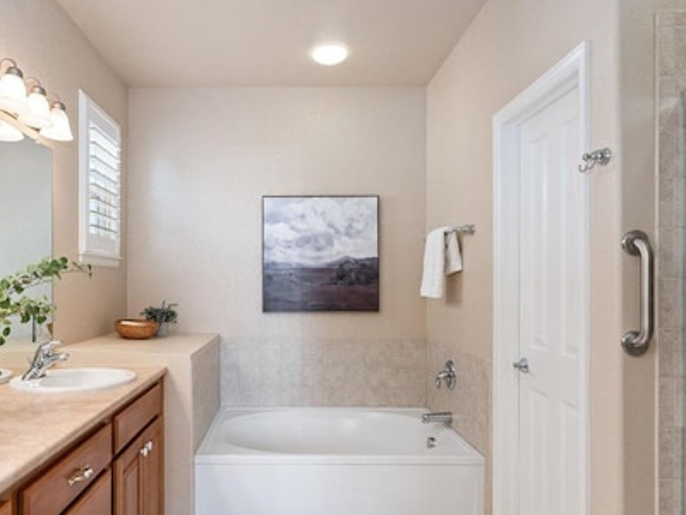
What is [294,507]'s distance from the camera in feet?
7.35

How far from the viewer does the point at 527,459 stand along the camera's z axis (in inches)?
85.0

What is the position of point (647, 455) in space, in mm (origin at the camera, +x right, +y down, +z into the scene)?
(885, 594, 1490)

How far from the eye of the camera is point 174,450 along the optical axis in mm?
2135

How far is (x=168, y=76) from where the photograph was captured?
3045 mm

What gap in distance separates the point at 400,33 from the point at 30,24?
181 centimetres

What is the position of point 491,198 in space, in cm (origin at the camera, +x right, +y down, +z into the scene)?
(68, -27, 241)

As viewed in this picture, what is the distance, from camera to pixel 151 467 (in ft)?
6.26

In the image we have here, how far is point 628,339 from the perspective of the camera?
4.92ft

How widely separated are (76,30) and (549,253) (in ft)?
8.36

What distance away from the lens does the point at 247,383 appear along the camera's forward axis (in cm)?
307

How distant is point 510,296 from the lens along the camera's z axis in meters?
2.27

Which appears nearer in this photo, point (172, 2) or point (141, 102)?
point (172, 2)

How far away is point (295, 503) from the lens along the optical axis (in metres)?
2.24

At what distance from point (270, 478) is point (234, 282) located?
4.43 ft

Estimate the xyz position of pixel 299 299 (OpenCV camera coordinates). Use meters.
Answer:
(-0.31, 0.29, 3.16)

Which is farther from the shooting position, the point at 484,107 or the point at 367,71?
the point at 367,71

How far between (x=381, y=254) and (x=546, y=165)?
4.42ft

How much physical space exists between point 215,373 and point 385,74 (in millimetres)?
2176

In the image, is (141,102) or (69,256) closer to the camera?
(69,256)

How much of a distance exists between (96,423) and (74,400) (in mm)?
152

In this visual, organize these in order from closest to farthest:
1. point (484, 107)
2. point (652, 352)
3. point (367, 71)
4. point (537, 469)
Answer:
point (652, 352)
point (537, 469)
point (484, 107)
point (367, 71)

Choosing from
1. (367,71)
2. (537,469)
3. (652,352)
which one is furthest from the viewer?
(367,71)
